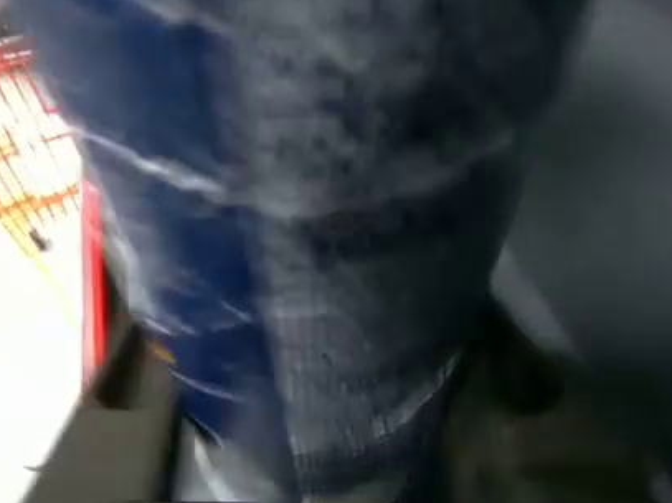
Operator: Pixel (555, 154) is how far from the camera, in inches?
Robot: 9.4 inches
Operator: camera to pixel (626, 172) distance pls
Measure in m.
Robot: 0.229 meters
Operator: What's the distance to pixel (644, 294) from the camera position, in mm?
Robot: 191 millimeters
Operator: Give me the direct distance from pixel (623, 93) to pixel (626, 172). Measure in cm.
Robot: 5.5 centimeters
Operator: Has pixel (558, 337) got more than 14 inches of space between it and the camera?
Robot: no
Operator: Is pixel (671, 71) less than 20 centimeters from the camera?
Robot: no
